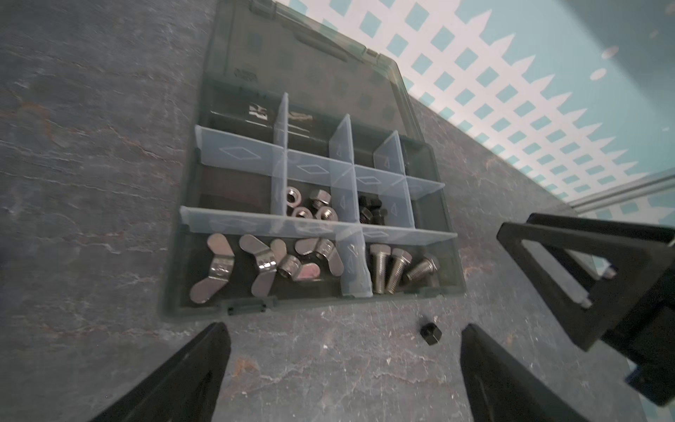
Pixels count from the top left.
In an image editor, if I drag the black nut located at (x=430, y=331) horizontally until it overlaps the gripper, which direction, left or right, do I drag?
left
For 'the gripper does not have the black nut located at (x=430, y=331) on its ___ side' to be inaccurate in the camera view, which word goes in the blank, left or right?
right
